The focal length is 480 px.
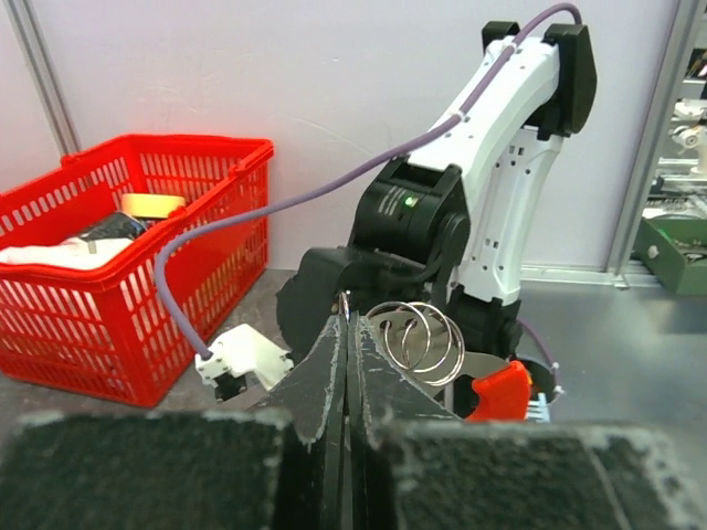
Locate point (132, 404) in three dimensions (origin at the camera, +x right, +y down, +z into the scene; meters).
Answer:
(-0.297, 0.188, 0.637)

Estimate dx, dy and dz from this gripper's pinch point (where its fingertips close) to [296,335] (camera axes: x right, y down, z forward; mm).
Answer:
(-36, 27, 162)

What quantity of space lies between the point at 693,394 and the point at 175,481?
75.8cm

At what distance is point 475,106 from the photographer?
15.68 inches

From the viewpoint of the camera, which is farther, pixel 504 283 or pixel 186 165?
pixel 186 165

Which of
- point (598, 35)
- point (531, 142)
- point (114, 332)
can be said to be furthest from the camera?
point (598, 35)

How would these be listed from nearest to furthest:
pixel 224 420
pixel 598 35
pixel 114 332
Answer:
pixel 224 420
pixel 114 332
pixel 598 35

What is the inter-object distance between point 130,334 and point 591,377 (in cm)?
59.6

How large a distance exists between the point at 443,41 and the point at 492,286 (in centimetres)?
40.1

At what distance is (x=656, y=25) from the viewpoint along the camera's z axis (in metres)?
0.662

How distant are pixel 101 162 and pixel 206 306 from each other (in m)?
0.355

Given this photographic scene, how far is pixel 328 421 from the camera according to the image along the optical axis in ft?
0.244

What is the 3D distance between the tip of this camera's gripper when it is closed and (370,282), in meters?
0.177

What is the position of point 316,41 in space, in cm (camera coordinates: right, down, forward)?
(-5.8, -35.3, 75.0)

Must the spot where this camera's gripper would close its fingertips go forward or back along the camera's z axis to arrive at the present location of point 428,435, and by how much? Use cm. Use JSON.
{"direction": "back", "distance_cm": 11.6}

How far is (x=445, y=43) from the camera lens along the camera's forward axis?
71.8cm

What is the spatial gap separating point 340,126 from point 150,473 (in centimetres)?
82.0

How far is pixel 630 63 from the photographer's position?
691mm

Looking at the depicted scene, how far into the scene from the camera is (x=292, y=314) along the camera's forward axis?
1.034 ft

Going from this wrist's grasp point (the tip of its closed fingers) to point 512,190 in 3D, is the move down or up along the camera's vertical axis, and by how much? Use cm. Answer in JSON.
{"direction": "up", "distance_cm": 10.0}

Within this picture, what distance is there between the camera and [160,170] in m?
0.906

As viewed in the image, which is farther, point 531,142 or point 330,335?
point 531,142

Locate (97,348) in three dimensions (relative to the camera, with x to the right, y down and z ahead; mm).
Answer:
(-306, 100, 569)

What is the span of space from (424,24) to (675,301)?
0.603 metres

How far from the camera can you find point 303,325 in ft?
1.012

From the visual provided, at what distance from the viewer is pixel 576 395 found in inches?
24.50

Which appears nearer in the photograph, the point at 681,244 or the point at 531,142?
the point at 531,142
